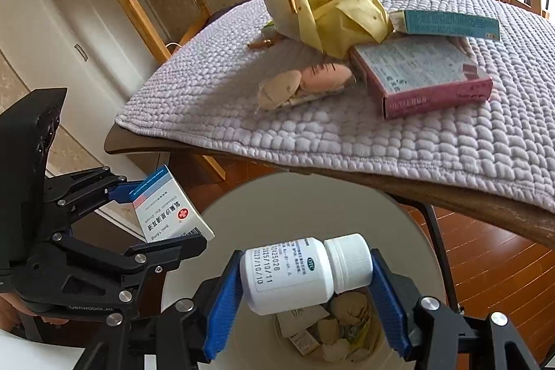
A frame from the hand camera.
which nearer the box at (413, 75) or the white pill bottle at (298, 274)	The white pill bottle.
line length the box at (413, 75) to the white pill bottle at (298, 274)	13.9 centimeters.
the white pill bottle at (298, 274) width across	2.8 centimeters.
